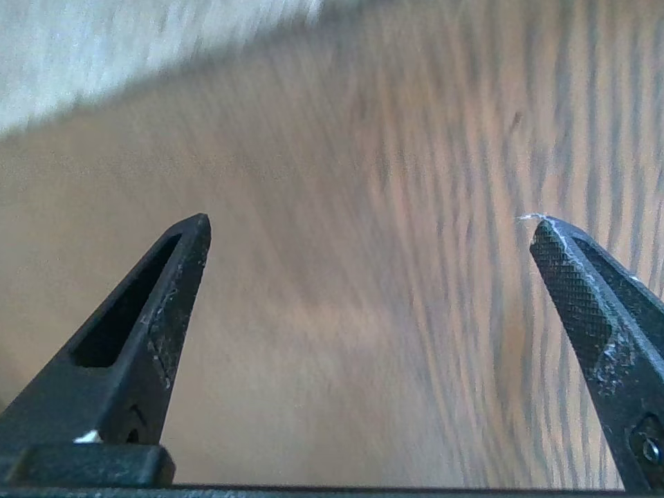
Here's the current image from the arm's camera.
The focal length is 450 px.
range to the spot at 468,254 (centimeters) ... 15.1
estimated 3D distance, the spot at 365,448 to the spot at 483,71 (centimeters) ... 21.2
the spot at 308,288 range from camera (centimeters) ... 20.0
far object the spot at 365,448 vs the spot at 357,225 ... spot at 365,448
